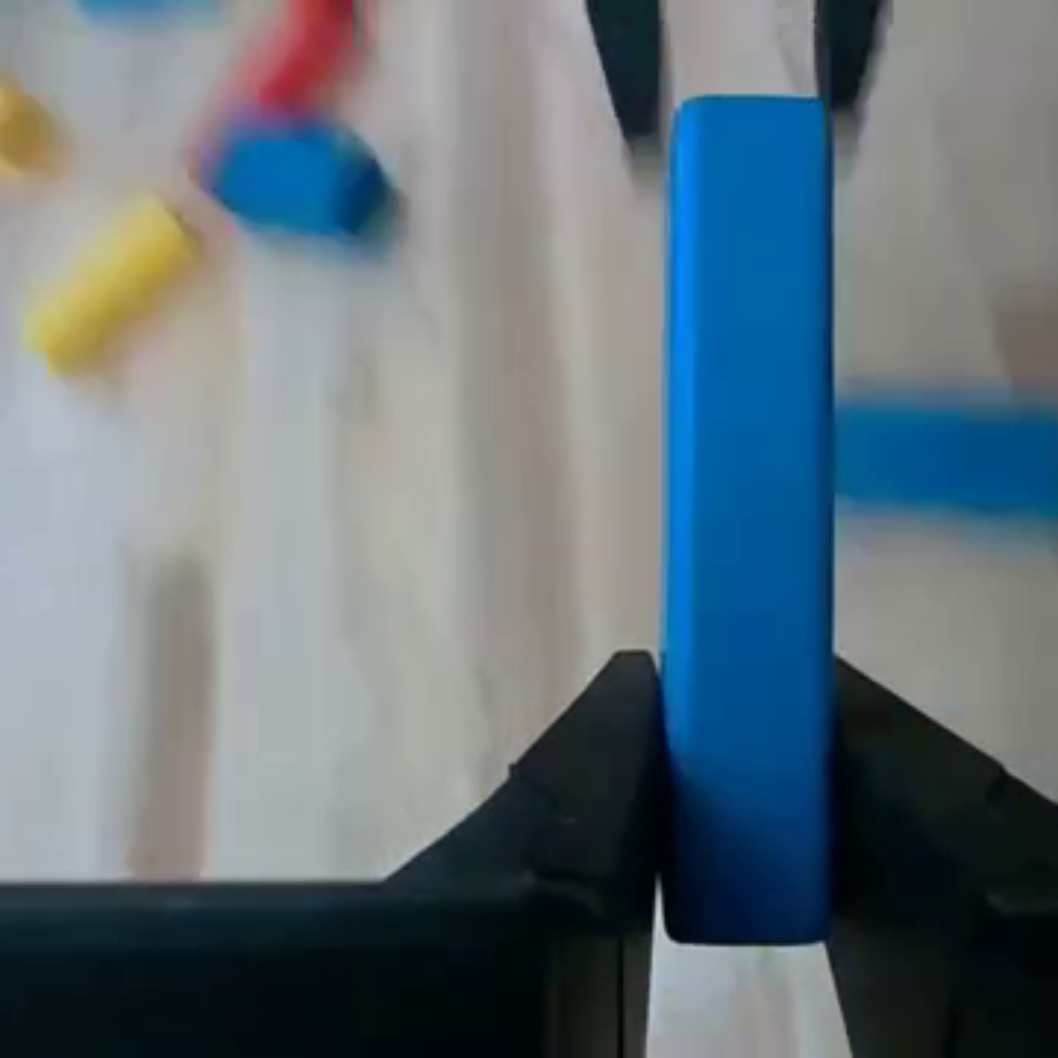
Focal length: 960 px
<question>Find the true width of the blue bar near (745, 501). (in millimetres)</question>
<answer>Around 15 millimetres</answer>
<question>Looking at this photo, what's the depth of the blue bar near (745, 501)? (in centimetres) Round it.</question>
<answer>Around 8 centimetres</answer>
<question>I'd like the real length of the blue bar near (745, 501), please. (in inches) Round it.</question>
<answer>Around 3 inches</answer>
